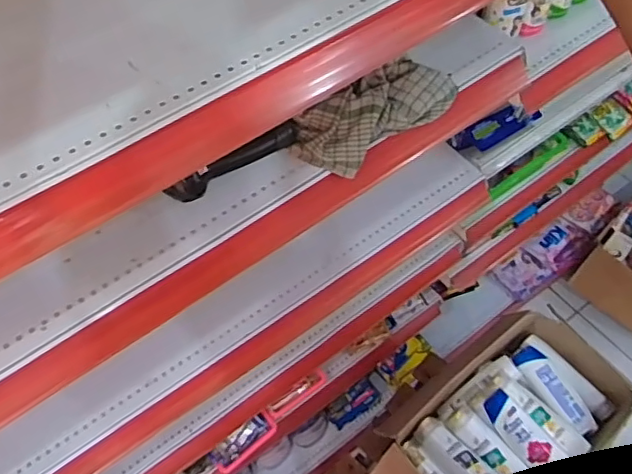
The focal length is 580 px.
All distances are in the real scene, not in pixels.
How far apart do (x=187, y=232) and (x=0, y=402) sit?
231 mm

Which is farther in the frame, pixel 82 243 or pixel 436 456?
pixel 436 456

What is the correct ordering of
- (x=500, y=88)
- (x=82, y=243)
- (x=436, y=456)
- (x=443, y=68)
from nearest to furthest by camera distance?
(x=82, y=243) < (x=500, y=88) < (x=443, y=68) < (x=436, y=456)

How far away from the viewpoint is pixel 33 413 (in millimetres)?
719

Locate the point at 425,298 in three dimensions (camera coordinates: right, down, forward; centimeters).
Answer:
(24.5, 13.7, 128.7)

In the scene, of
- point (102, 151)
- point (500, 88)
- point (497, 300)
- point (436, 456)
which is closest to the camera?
point (102, 151)

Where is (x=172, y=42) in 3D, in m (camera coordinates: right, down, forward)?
(-0.120, -0.163, 0.482)

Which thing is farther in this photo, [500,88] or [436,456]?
[436,456]

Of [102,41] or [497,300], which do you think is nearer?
[102,41]

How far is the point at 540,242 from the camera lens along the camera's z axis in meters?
1.62

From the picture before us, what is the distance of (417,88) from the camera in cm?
63.3

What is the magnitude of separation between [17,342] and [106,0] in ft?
1.06

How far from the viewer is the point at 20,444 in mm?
717

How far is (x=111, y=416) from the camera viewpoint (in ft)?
2.48

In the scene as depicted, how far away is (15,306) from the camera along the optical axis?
542 mm

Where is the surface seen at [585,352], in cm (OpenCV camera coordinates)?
(47.4, 20.3, 101.4)

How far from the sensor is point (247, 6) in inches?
20.12

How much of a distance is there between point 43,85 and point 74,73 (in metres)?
0.03

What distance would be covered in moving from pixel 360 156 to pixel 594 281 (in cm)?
122.9

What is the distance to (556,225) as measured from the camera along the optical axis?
1.68 metres

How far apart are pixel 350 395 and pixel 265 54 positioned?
1.12 meters

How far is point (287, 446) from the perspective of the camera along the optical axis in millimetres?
1372

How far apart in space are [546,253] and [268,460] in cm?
93.5
